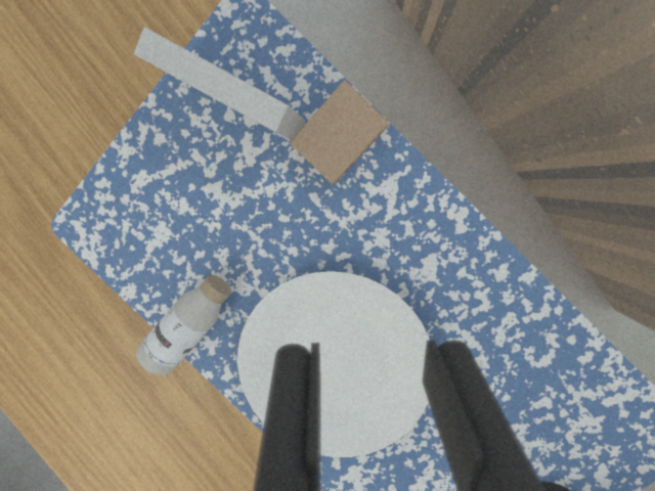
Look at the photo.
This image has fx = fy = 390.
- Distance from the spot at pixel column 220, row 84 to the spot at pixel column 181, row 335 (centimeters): 24.8
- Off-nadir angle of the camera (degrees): 11
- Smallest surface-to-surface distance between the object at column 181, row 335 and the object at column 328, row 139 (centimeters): 15.9
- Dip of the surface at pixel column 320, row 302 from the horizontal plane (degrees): 21
